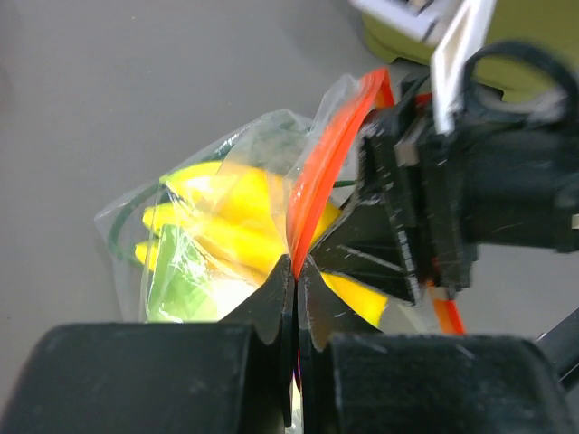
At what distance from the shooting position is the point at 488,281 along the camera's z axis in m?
0.320

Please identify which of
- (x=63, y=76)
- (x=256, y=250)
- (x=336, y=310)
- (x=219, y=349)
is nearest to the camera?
(x=219, y=349)

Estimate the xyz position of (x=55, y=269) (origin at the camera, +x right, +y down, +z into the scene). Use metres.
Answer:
(-0.206, 0.045, 0.301)

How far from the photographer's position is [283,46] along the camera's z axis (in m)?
0.406

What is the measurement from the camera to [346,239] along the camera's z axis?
0.198 meters

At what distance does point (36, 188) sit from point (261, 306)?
33.5cm

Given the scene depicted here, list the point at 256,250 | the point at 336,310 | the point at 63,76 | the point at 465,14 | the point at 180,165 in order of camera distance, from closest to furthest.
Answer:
the point at 336,310 → the point at 465,14 → the point at 256,250 → the point at 180,165 → the point at 63,76

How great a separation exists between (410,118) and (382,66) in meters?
0.297

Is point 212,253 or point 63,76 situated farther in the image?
point 63,76

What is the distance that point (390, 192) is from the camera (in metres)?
0.149

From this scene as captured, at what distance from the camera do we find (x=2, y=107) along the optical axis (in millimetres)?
356

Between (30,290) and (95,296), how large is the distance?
5.5 cm

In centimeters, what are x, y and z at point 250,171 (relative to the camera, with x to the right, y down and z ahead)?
(-3.2, -3.4, 25.7)

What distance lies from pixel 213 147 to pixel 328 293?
279mm

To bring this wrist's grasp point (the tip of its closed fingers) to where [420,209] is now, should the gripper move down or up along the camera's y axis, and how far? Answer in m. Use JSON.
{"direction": "up", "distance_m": 0.023}

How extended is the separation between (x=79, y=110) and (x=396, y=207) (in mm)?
353

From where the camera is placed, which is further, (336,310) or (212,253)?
(212,253)

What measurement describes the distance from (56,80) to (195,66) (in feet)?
0.481

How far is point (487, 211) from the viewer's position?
0.143 metres

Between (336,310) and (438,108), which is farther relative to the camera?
(438,108)

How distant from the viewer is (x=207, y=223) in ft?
0.811

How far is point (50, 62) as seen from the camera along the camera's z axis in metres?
0.379

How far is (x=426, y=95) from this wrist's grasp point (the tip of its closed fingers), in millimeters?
91

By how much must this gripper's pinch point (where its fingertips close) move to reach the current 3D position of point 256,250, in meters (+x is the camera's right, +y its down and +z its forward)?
(-0.026, 0.003, 0.083)

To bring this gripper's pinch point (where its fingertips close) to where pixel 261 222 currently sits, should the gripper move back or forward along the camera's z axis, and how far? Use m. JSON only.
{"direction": "forward", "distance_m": 0.088}

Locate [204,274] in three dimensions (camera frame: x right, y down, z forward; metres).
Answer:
(-0.061, 0.039, 0.239)

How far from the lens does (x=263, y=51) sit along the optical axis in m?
0.402
